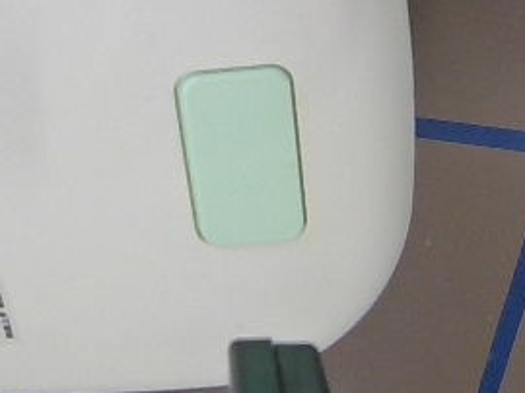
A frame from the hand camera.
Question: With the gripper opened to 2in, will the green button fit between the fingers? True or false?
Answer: true

